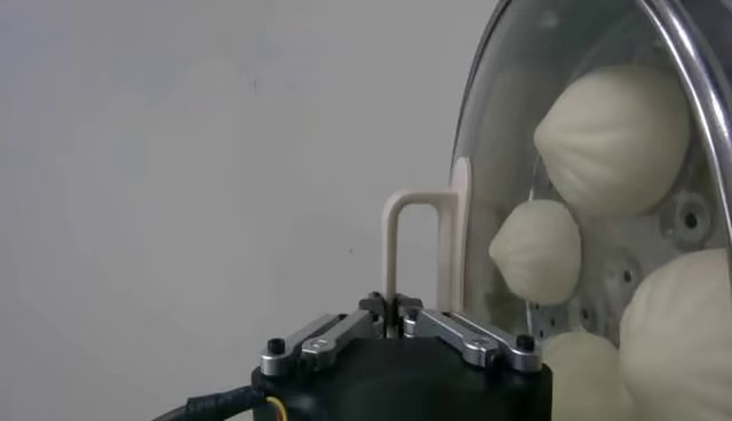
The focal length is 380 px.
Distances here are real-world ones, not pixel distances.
Input: Distance from pixel (x=313, y=53) to pixel (x=126, y=279)?
Output: Roughly 41.6cm.
Input: From the camera, how far is pixel (x=313, y=53)?
Output: Pixel (x=313, y=53) sits about 49.5cm away.
Input: More than 100cm between the camera and pixel (x=300, y=198)? Return a boolean.
Output: False
Input: Looking at this photo, what's the depth of pixel (x=66, y=284)?
Output: Close to 53.7cm.
